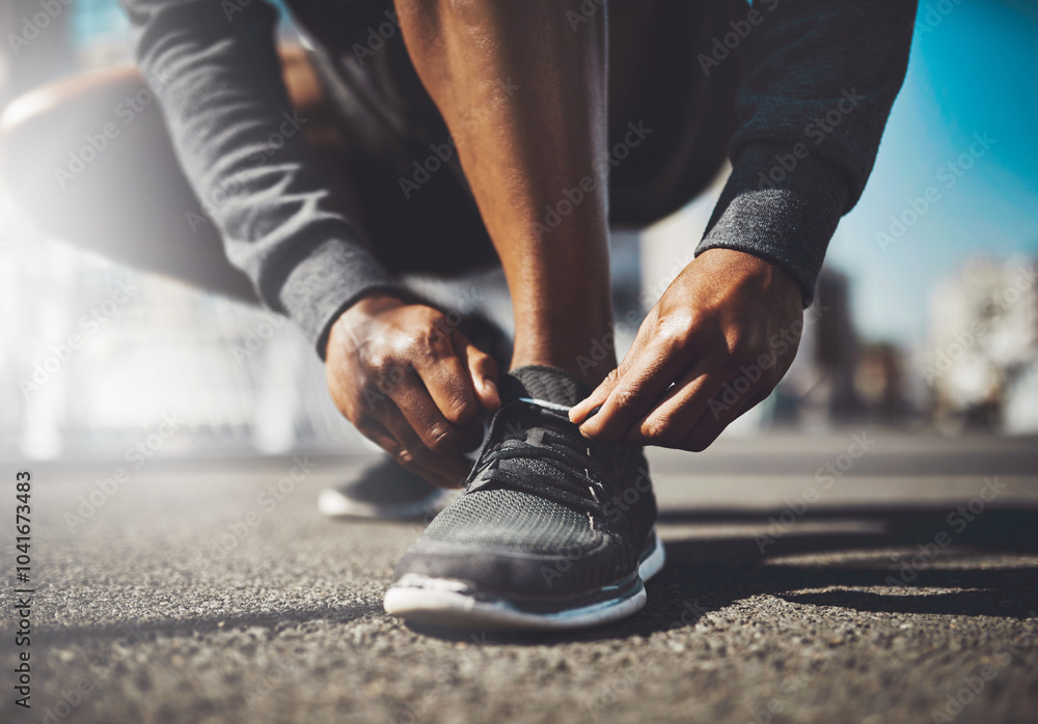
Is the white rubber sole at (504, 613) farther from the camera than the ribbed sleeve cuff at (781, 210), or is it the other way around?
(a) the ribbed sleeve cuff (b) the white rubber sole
(a)
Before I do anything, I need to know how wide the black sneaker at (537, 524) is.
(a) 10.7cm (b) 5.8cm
(a)
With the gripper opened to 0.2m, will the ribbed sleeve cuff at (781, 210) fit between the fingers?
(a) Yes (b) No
(a)
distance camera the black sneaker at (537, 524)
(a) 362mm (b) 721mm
(a)
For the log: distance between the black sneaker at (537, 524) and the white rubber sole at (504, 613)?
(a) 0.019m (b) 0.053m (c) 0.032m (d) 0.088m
(b)
